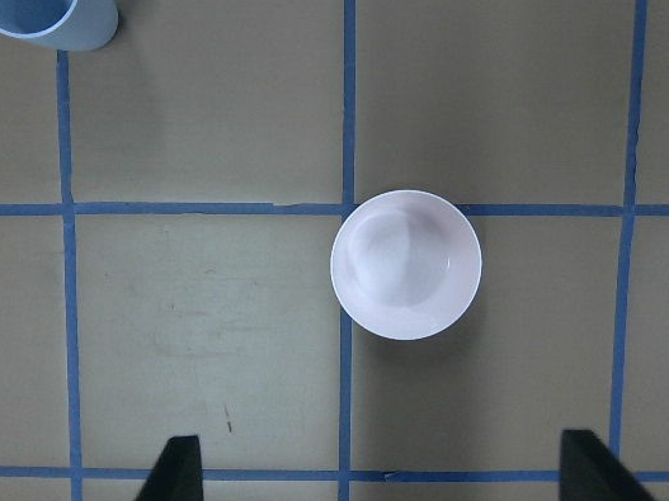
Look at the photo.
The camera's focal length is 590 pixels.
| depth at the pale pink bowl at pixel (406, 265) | 0.51 metres |
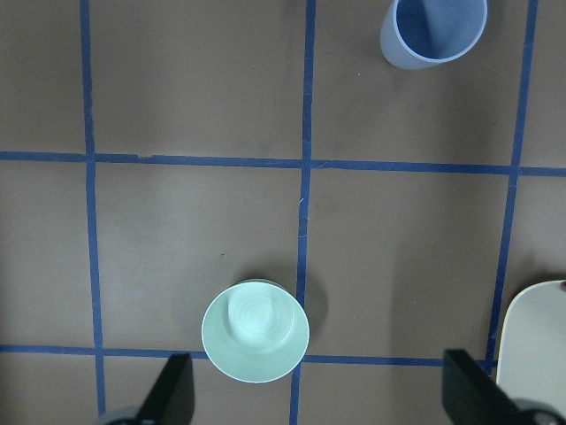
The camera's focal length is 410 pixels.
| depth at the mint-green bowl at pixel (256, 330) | 0.49 metres |
